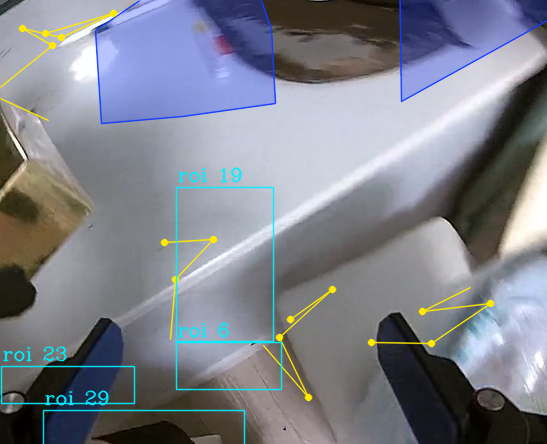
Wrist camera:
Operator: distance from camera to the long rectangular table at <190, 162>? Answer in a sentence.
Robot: In this image, the depth of the long rectangular table at <190, 162> is roughly 0.357 m.
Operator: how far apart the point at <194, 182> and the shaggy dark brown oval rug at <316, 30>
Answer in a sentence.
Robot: The distance separating the point at <194, 182> and the shaggy dark brown oval rug at <316, 30> is roughly 0.212 m.
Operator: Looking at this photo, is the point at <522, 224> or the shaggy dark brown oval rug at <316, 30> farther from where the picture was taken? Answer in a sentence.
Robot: From the camera's viewpoint, the farther of the point at <522, 224> and the shaggy dark brown oval rug at <316, 30> is the point at <522, 224>.
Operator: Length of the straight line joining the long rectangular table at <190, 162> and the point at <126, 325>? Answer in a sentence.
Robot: The distance separating the long rectangular table at <190, 162> and the point at <126, 325> is roughly 0.161 m.
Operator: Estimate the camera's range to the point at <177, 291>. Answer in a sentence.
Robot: The camera sees the point at <177, 291> at a depth of 0.305 m.
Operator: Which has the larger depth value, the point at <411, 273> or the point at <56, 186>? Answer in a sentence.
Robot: Of the pair the point at <411, 273> and the point at <56, 186>, the one farther out is the point at <411, 273>.
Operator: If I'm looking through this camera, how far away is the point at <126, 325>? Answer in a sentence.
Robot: The point at <126, 325> lies at roughly 0.299 m from the camera.
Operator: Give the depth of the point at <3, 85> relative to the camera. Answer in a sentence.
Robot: The range from the camera to the point at <3, 85> is 0.464 m.
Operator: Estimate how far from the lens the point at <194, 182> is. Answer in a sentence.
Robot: Along the camera's viewing axis, the point at <194, 182> is 0.346 m out.
